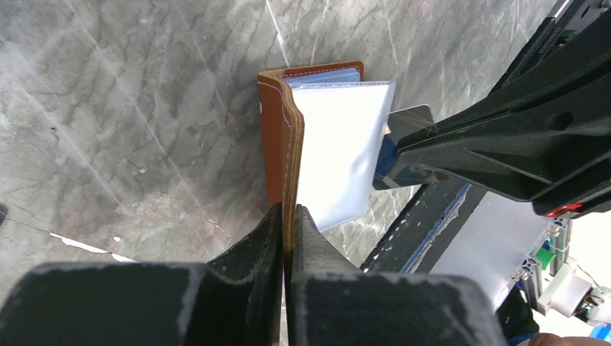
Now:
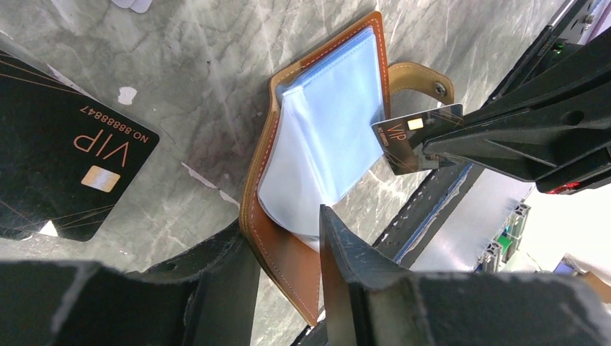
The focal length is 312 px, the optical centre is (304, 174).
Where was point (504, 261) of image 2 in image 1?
[553, 274]
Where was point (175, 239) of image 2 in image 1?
hidden
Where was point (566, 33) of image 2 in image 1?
[575, 23]
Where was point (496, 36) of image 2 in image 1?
[470, 40]
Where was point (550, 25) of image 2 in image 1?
[551, 17]
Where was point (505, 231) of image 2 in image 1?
[546, 243]
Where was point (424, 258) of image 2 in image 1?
hidden
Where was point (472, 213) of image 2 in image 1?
[487, 232]
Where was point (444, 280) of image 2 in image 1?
on the gripper
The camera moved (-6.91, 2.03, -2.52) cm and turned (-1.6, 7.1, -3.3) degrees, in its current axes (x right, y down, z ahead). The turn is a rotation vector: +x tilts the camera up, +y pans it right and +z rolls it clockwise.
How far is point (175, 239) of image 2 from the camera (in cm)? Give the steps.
In image 1: hidden, so can't triangulate
Depth: about 15.9 cm
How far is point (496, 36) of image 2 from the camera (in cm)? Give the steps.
In image 1: (470, 40)
Lens distortion: small
Without the rotation = (470, 40) rotated by (1.6, -7.1, 3.3) degrees = (432, 46)
Parallax in x = 432 - 496 = -64 px
Pixels from centre = 432 - 304 = 128 px
Depth = (focal length * move right - pixels from centre * move ahead) / parallax = (312 * (-6.91) - 128 * (-2.52)) / (-64) = (-2155.92 - (-322.56)) / (-64) = -1833.36 / (-64) = 28.6 cm
